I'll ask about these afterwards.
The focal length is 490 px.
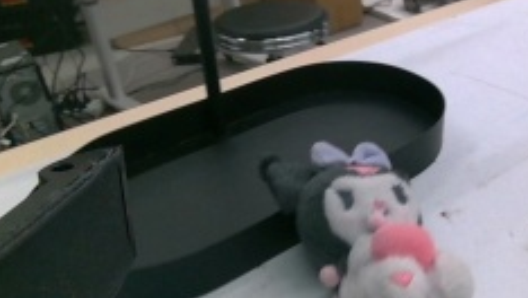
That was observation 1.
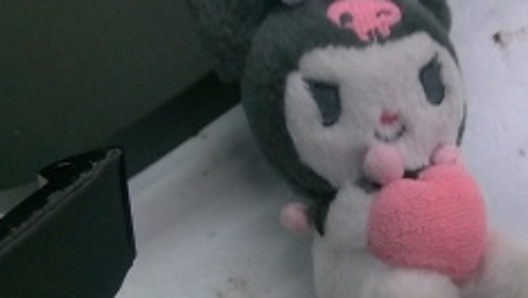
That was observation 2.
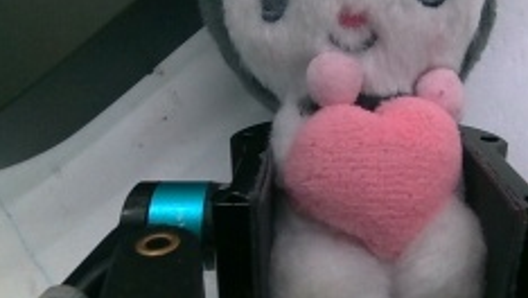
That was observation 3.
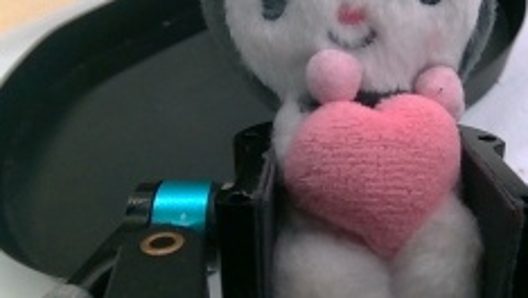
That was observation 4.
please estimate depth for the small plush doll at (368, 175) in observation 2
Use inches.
4.5 inches
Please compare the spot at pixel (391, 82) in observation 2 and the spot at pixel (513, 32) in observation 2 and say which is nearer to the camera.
The spot at pixel (391, 82) in observation 2
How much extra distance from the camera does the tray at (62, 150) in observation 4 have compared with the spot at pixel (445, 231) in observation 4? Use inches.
7.5 inches
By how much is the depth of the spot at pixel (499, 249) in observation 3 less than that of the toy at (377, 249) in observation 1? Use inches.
5.1 inches
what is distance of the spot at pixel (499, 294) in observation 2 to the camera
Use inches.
4.0 inches
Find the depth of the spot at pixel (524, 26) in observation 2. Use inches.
6.7 inches
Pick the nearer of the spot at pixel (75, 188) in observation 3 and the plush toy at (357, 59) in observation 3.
The plush toy at (357, 59) in observation 3
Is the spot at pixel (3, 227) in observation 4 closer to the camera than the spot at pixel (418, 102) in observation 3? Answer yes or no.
No
